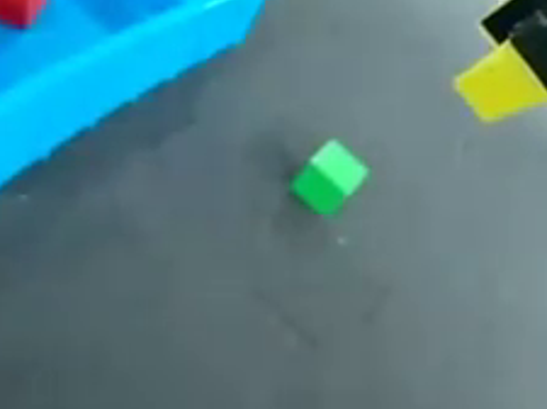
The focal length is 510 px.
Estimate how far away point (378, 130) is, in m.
0.382
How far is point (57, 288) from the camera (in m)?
0.230
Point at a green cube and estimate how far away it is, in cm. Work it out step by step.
Position in the image: (334, 174)
Edges: (307, 205), (351, 154)
Size in the image = √((351 - 307)² + (205 - 154)²) = 67 px
True size ≈ 4.2 cm
Distance = focal length · true size / size in the image = 510 · 4.2 / 67 = 32.0 cm
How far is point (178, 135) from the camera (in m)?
0.299
